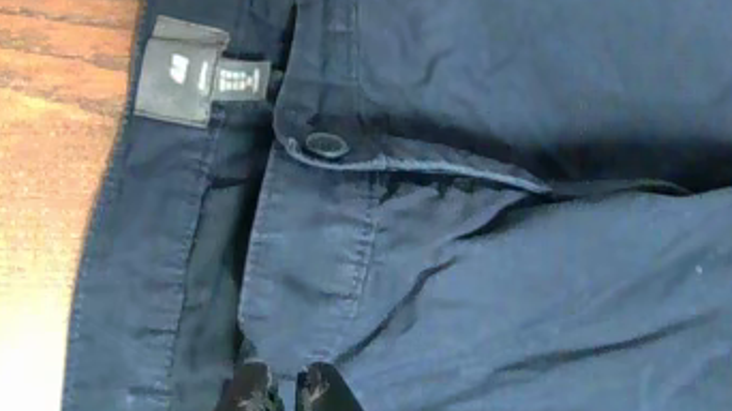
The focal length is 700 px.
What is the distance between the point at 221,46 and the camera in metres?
0.270

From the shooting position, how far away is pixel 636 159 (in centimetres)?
32.4

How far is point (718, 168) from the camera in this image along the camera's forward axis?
0.333 m

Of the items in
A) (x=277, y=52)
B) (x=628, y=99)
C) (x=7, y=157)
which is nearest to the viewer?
(x=7, y=157)

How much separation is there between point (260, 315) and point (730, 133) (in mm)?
231

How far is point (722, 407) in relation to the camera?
0.960ft

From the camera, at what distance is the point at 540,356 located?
275 mm

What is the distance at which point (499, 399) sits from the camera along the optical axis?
0.273 meters

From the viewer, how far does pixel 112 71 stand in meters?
0.262

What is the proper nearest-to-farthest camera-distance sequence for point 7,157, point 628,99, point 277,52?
point 7,157 → point 277,52 → point 628,99

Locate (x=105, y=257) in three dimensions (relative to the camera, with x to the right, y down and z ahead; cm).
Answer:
(-9.8, 2.0, 25.6)

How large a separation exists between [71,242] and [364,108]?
127 mm

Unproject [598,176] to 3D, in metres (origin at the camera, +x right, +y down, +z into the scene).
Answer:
(0.101, -0.013, 0.318)

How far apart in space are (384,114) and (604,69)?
4.15 inches

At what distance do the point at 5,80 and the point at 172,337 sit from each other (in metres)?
0.117

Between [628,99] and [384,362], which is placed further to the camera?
[628,99]

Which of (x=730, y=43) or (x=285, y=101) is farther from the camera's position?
(x=730, y=43)

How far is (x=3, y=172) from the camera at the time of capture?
24.8 centimetres

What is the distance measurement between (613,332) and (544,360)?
29 millimetres

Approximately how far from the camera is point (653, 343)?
0.287m

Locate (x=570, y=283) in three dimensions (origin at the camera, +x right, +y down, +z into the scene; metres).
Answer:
(0.076, 0.029, 0.275)

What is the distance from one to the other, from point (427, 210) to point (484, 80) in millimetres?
73
